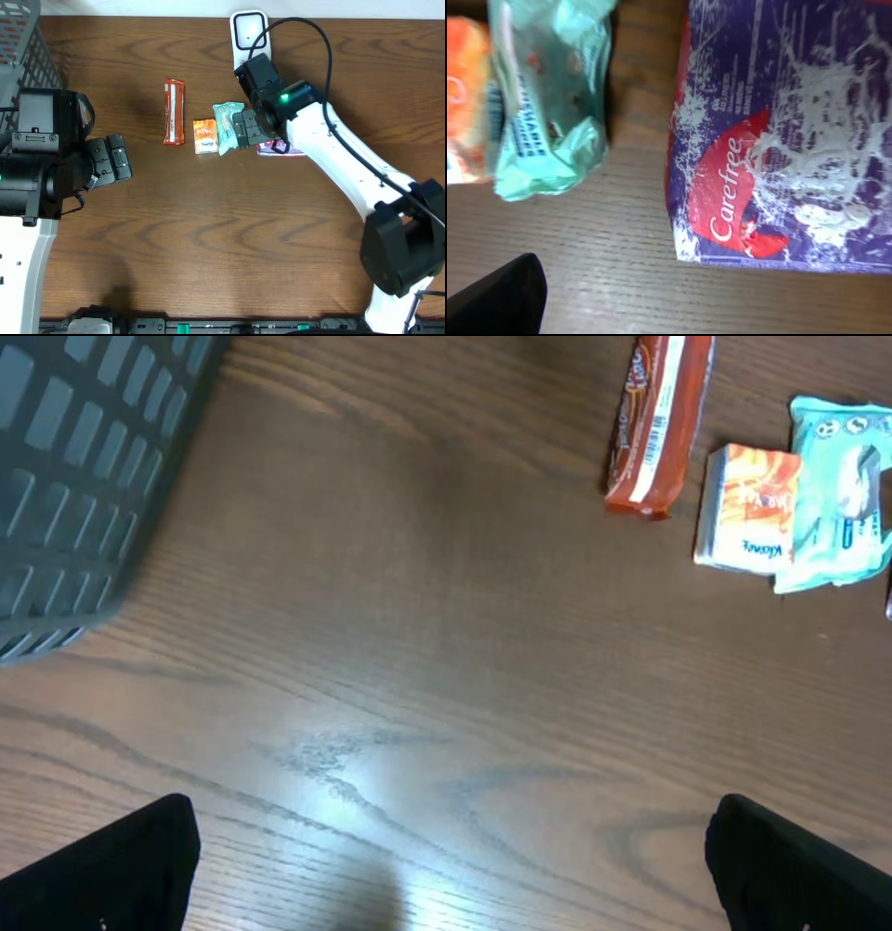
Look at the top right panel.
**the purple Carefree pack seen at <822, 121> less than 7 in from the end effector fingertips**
yes

